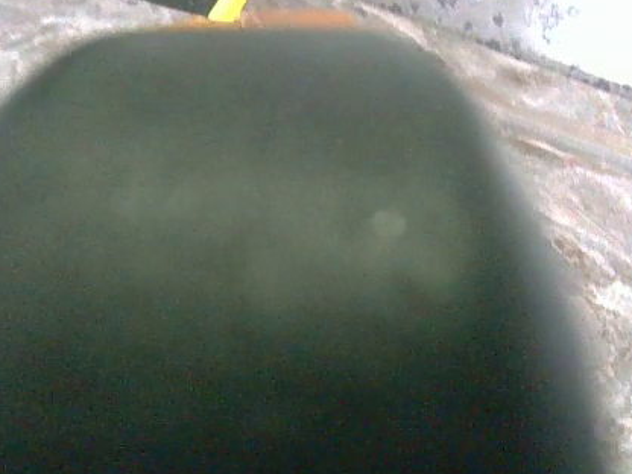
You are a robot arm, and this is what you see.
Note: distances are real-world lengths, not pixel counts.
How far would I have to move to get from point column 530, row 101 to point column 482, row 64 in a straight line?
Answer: 64 millimetres
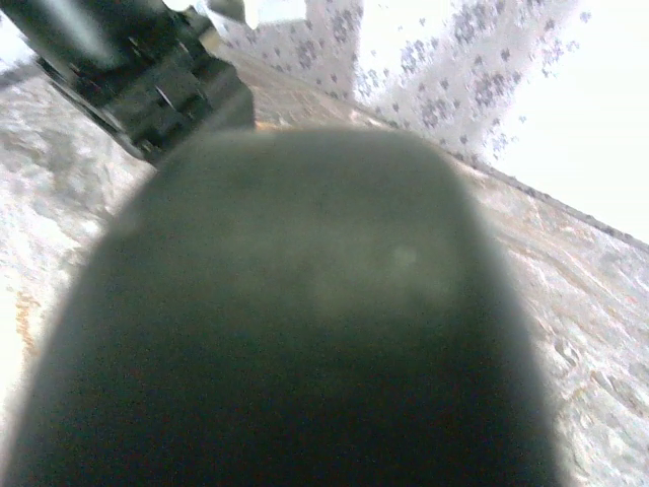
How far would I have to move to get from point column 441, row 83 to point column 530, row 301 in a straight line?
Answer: 318 millimetres
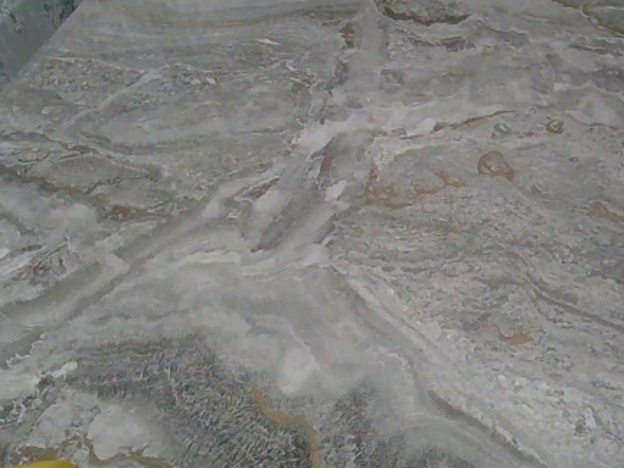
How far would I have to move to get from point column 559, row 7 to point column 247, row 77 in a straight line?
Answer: 158 millimetres
